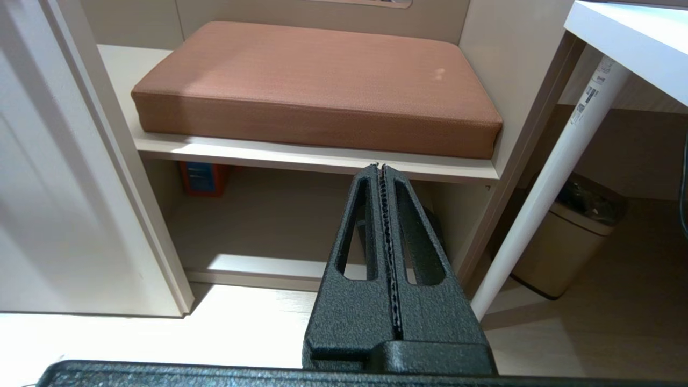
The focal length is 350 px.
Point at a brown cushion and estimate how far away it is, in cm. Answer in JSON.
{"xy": [317, 81], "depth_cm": 68.7}
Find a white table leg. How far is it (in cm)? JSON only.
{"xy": [537, 198], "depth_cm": 57.6}
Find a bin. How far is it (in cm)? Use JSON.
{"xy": [570, 236], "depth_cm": 82.3}
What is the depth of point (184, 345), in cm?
79.7
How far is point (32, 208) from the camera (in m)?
0.605
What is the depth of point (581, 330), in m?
0.889
